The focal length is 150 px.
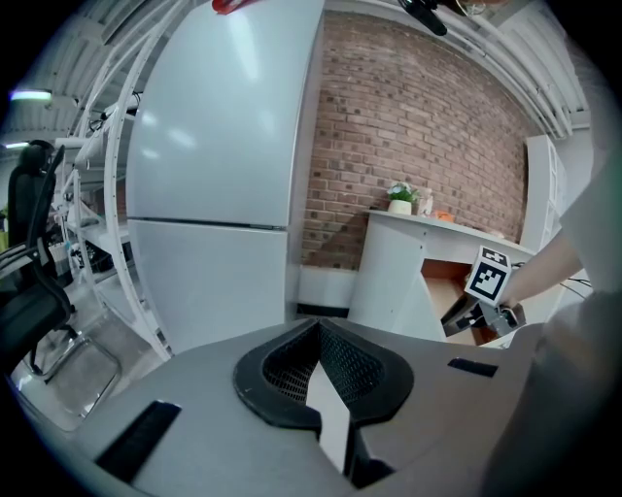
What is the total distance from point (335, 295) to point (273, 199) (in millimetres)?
851

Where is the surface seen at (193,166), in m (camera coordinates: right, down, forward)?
(-0.233, -0.156, 0.215)

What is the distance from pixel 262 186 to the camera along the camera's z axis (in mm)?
228

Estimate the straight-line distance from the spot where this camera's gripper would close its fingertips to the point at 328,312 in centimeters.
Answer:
97.2

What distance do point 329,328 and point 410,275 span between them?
0.33 m

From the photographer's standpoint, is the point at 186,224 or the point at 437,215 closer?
the point at 186,224

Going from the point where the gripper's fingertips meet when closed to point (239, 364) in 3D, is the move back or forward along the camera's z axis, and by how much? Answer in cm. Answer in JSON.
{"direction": "back", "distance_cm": 5.8}

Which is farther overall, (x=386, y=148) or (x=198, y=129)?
(x=386, y=148)

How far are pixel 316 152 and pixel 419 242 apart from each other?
712 mm

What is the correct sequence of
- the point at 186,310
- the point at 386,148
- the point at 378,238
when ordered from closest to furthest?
the point at 186,310, the point at 378,238, the point at 386,148

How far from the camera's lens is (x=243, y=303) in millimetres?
297

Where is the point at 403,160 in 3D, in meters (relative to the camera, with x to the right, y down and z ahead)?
(0.520, -0.508, 0.713)

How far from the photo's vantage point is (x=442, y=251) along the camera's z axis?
0.28 meters

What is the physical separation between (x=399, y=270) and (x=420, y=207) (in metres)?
0.58

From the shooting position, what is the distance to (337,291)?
94.4cm

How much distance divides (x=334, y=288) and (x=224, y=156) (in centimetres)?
89.5

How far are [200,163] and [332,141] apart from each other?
731mm

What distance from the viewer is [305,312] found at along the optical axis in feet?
3.28

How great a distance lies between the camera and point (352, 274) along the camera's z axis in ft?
2.97

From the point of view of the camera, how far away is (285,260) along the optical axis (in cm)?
26.5

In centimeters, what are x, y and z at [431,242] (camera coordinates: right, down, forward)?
(26.4, -1.1, 28.2)

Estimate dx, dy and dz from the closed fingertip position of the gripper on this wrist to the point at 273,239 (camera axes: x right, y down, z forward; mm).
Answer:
(-81, -67, 143)

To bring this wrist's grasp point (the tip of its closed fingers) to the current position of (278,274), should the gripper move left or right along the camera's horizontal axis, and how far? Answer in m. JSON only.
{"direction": "left", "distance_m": 0.077}

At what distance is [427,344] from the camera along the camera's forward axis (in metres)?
0.06

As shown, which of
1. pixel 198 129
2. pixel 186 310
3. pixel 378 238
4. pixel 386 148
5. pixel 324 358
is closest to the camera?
pixel 324 358

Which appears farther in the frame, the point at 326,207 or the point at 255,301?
the point at 326,207

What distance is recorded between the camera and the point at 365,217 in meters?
0.82
